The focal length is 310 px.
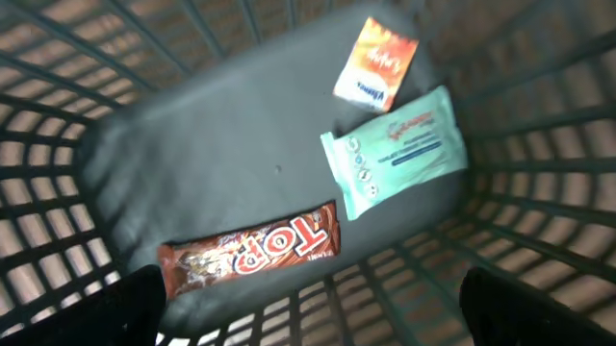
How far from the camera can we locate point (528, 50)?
0.199 meters

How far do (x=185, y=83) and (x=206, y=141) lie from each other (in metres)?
0.058

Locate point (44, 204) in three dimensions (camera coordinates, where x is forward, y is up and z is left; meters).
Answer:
(0.252, -0.025, 0.217)

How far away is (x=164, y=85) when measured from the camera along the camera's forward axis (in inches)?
11.15

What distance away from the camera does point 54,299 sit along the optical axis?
226 millimetres

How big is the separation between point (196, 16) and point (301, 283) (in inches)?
9.56

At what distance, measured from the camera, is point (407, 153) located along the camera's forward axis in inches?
11.06

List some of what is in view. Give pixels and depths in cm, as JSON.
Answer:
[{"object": "small orange sachet", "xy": [376, 63], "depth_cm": 28.1}, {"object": "basket", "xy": [67, 66], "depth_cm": 21.1}, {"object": "brown chocolate bar", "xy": [249, 261], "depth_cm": 28.8}]

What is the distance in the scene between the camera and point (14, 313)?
201mm

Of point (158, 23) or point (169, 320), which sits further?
point (169, 320)

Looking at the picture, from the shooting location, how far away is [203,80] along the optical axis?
301 mm

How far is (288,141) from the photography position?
305 millimetres

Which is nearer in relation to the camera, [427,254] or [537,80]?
[537,80]

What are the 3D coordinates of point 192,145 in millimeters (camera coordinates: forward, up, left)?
(305, 27, 115)

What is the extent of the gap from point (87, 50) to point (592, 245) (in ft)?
1.082

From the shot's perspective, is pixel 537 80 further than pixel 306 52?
No

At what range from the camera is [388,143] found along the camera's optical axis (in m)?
0.280

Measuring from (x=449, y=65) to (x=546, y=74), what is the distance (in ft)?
0.294
